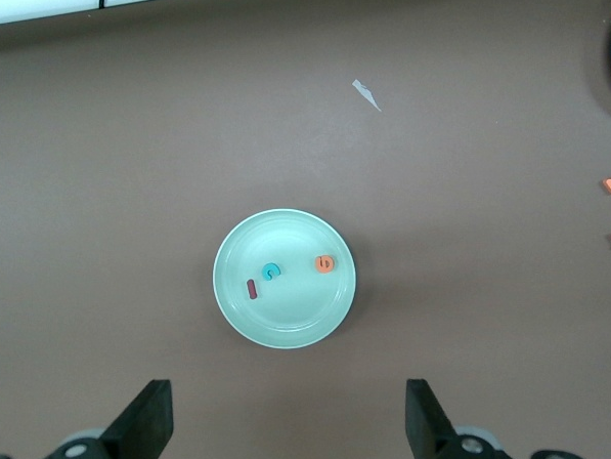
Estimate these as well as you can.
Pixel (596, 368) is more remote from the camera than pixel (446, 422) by 44.9 centimeters.
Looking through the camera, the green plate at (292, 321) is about 57.4 centimeters away.
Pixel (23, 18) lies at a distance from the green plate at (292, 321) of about 56.1 centimeters.
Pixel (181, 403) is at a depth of 60.5 centimeters.
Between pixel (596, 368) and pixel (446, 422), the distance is 61.0 centimeters.
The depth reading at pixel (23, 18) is 55.9 centimeters.
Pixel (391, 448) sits 59.3 centimeters from the camera.
